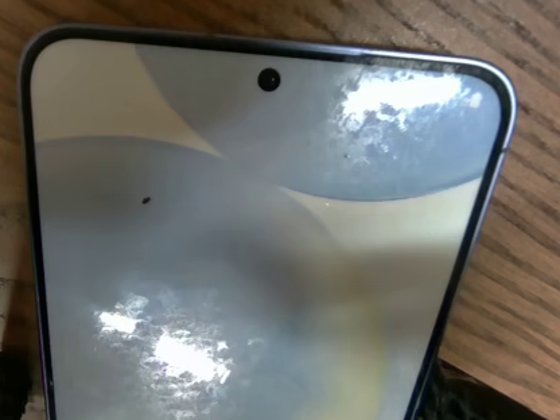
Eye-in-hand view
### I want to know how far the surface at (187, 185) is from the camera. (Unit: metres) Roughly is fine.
I'd estimate 0.07 m.

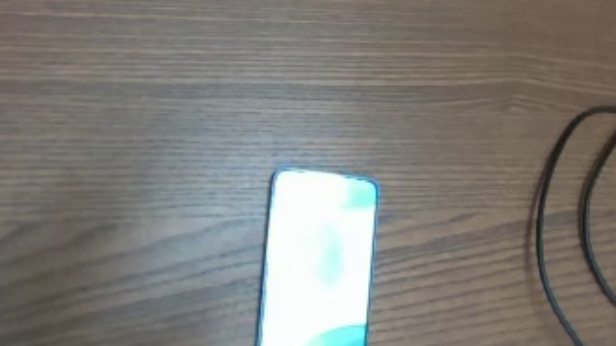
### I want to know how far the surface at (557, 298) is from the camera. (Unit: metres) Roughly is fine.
I'd estimate 0.46 m.

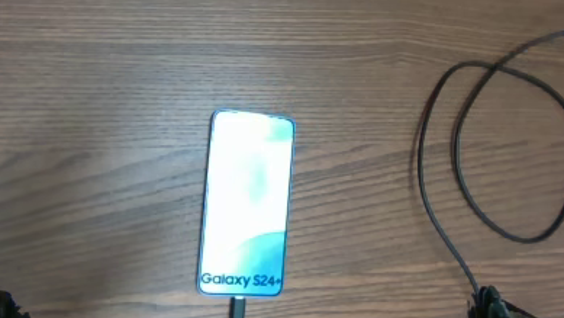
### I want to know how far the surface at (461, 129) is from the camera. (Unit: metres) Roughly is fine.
I'd estimate 0.50 m.

